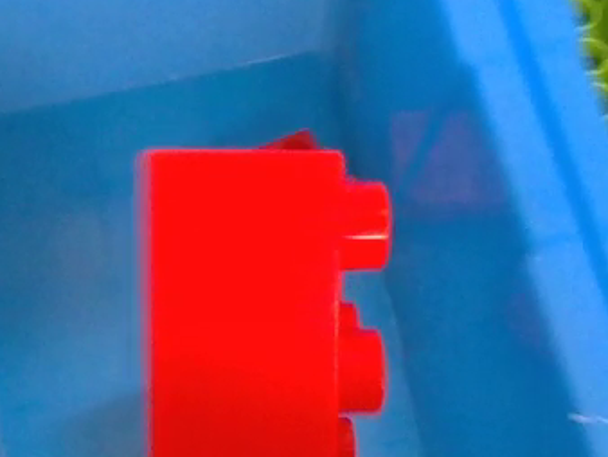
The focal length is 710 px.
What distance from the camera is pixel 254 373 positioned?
7.5 centimetres

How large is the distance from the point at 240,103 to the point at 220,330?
0.179 metres

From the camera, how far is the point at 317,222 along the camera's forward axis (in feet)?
0.247

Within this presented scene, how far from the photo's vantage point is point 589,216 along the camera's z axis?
119 millimetres

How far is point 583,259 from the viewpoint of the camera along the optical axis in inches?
4.59

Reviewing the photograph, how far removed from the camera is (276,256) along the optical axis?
2.94 inches

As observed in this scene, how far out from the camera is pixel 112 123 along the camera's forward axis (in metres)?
0.241

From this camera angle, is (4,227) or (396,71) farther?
(4,227)

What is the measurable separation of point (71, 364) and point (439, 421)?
4.42 inches

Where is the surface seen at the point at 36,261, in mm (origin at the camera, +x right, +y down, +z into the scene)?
(-87, 11, 225)

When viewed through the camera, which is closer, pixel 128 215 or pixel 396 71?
pixel 396 71

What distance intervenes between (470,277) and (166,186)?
0.088m

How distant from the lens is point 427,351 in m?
0.191

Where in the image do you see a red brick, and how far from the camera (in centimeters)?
(240, 355), 7.4 centimeters

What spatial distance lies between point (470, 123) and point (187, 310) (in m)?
0.076

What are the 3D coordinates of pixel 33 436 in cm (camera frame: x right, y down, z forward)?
(-8.3, 6.3, 20.7)

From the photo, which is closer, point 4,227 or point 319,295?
point 319,295

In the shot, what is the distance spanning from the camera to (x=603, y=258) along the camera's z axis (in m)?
0.117
